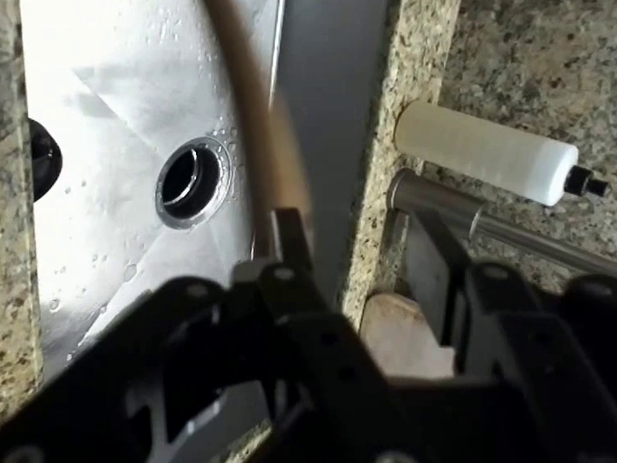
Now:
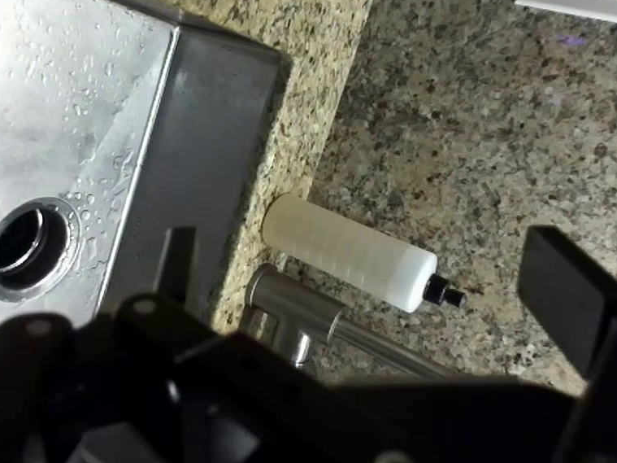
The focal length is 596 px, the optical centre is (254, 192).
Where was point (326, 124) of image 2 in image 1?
[450, 22]
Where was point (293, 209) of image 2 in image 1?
[423, 115]
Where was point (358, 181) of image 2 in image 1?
[490, 76]
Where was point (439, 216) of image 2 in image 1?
[580, 102]
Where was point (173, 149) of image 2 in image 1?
[300, 74]
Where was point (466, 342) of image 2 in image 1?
[616, 226]
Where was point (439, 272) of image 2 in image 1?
[582, 162]
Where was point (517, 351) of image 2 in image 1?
out of view
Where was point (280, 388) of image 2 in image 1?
on the gripper
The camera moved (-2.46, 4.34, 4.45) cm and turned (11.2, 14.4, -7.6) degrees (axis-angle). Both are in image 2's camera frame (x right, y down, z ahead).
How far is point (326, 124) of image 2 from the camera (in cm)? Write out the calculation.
Match in image 1: (450, 22)
Lens distortion: small
Without the rotation = (450, 22) rotated by (-11.2, -14.4, 7.6) degrees = (302, 164)
Shift in y = 164 - 124 = 40 px
Pixels from centre = 164 - 192 = -28 px
Depth = (focal length × move down - pixels from centre × move ahead) / shift = (596 × 4.34 - (-28) × 4.45) / 40 = (2586.64 - (-124.6)) / 40 = 2711.24 / 40 = 67.8 cm
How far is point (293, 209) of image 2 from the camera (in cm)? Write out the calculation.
Match in image 1: (423, 115)
Lens distortion: small
Without the rotation = (423, 115) rotated by (-11.2, -14.4, 7.6) degrees = (269, 245)
Shift in y = 245 - 209 = 36 px
Pixels from centre = 245 - 192 = 53 px
Depth = (focal length × move down - pixels from centre × move ahead) / shift = (596 × 4.34 - 53 × 4.45) / 36 = (2586.64 - 235.85) / 36 = 2350.79 / 36 = 65.3 cm
